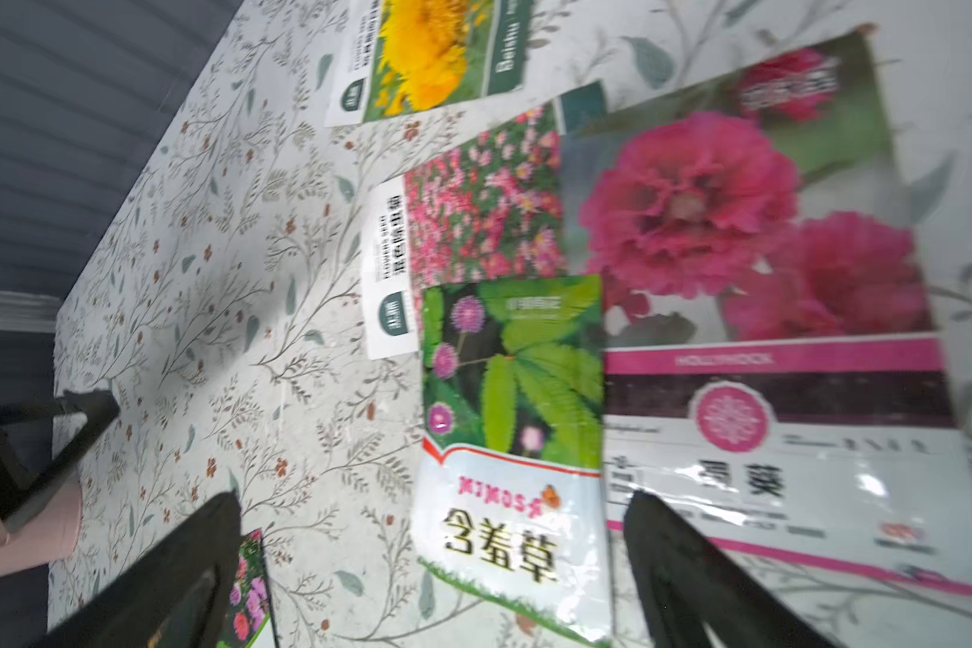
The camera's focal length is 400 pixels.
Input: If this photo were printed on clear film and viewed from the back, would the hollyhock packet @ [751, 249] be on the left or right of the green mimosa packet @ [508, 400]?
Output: Left
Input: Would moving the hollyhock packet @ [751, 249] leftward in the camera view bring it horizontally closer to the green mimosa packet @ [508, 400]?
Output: Yes
